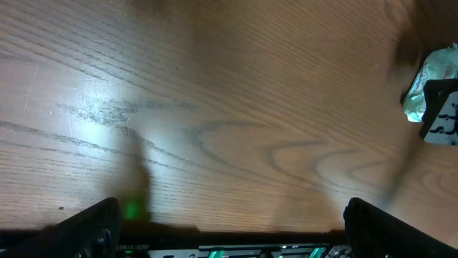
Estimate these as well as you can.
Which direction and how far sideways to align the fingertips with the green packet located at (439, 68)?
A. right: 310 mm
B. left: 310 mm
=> A
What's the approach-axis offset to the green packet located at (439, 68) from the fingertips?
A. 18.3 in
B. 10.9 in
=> B
